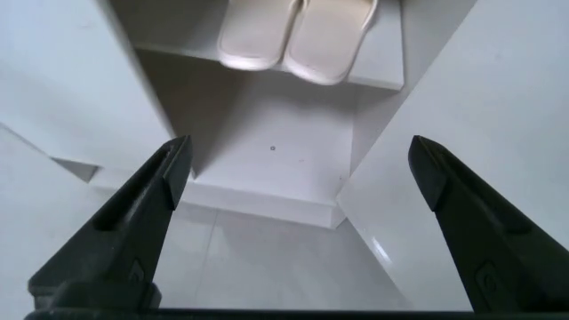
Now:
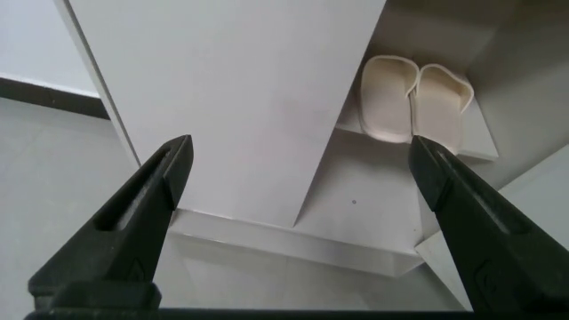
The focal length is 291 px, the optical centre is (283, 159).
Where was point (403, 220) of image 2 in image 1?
[330, 167]
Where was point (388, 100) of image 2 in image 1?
[262, 14]
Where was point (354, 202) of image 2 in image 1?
[273, 148]
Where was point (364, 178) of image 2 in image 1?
[291, 121]
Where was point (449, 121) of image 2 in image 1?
[342, 39]
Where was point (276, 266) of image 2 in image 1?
[202, 218]
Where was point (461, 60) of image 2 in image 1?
out of view
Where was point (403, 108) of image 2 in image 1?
[280, 24]
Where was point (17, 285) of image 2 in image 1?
out of view
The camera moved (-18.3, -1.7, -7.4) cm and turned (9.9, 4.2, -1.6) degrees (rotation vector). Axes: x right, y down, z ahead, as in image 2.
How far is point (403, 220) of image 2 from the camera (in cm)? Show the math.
In image 1: (330, 167)
Lens distortion: small
With the camera's turn undone = (330, 167) rotated by (-9.9, -4.2, 1.6) degrees = (308, 219)
Shift in x = 308 - 403 = -95 px
Pixels from centre = 308 - 283 = 25 px
Depth = (focal length * move right - pixels from centre * move ahead) / shift = (291 * (-18.3) - 25 * (-7.4)) / (-95) = (-5325.3 - (-185)) / (-95) = -5140.3 / (-95) = 54.1 cm
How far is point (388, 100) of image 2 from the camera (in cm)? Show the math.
In image 1: (262, 14)
Lens distortion: small
With the camera's turn undone = (262, 14) rotated by (-9.9, -4.2, 1.6) degrees = (246, 71)
Shift in x = 246 - 388 = -142 px
Pixels from centre = 246 - 283 = -37 px
Depth = (focal length * move right - pixels from centre * move ahead) / shift = (291 * (-18.3) - (-37) * (-7.4)) / (-142) = (-5325.3 - 273.8) / (-142) = -5599.1 / (-142) = 39.4 cm
